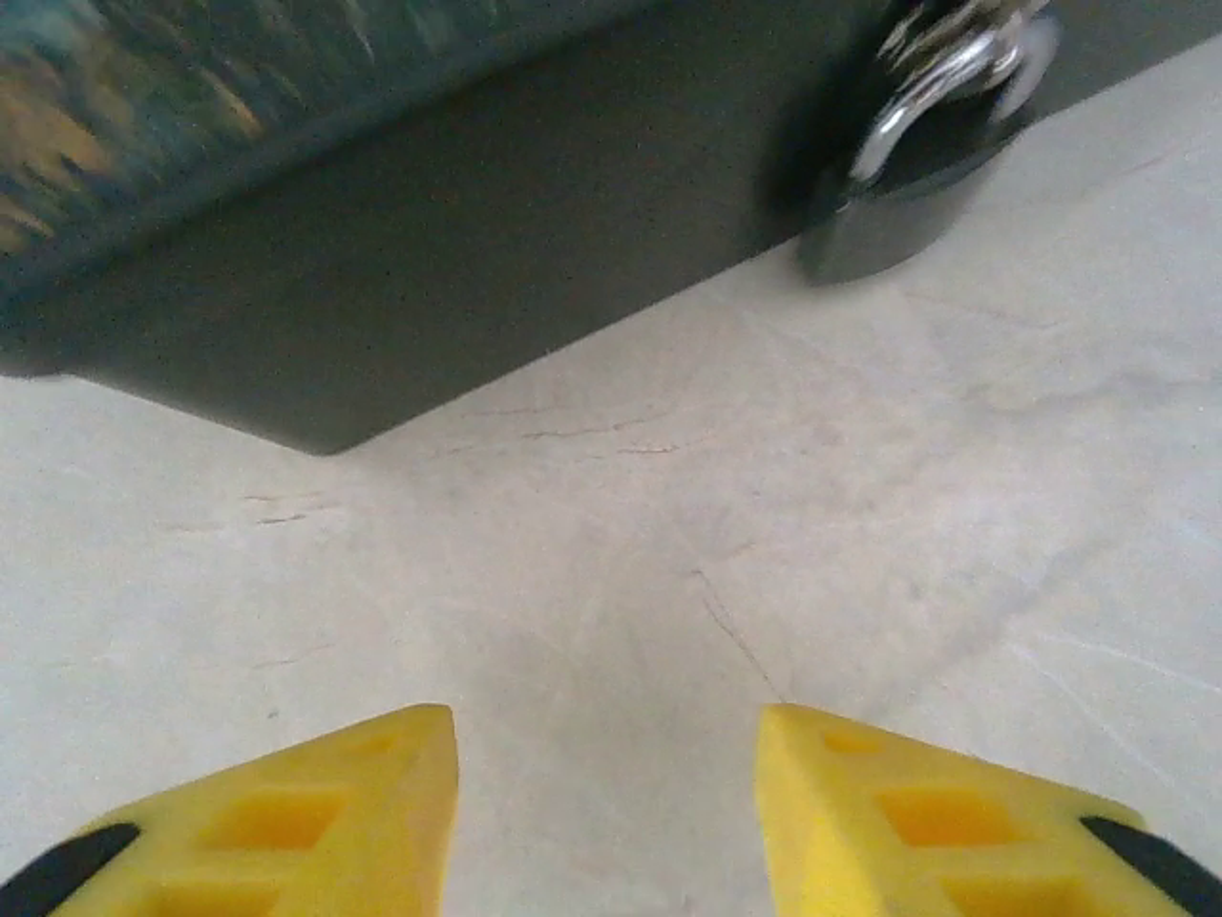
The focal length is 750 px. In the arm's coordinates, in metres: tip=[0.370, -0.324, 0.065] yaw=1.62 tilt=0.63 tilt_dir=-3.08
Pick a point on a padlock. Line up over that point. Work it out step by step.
Padlock: at (892, 211)
Where the gripper would land: (608, 697)
Offset right in the picture ≈ 0.045 m
Offset up in the picture ≈ 0.076 m
Picture right, in the arm's axes = (cos(yaw), sin(yaw)) = (cos(1.62), sin(1.62)) = (-0.049, 0.999)
Picture up, in the arm's axes = (-sin(yaw), cos(yaw)) = (-0.999, -0.049)
Move = offset right × picture right + offset up × picture up = 0.045 × (-0.049, 0.999) + 0.076 × (-0.999, -0.049) = (-0.078, 0.041) m
Goal = tip + move = (0.370, -0.324) + (-0.078, 0.041) = (0.292, -0.283) m
Distance to move = √((-0.078)² + 0.041²) = 0.088 m
Lined up before the move (within 0.02 m)? 0.088 ≥ 0.02, so no
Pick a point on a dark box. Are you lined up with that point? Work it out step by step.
Dark box: at (421, 230)
Where the gripper would land: (608, 697)
Offset right in the picture ≈ -0.020 m
Offset up in the picture ≈ 0.058 m
Picture right, in the arm's axes = (cos(yaw), sin(yaw)) = (cos(1.62), sin(1.62)) = (-0.049, 0.999)
Picture up, in the arm's axes = (-sin(yaw), cos(yaw)) = (-0.999, -0.049)
Move = offset right × picture right + offset up × picture up = -0.020 × (-0.049, 0.999) + 0.058 × (-0.999, -0.049) = (-0.057, -0.023) m
Goal = tip + move = (0.370, -0.324) + (-0.057, -0.023) = (0.313, -0.347) m
Distance to move = √((-0.057)² + (-0.023)²) = 0.061 m
Lined up (within 0.02 m)? 0.061 ≥ 0.02, so no
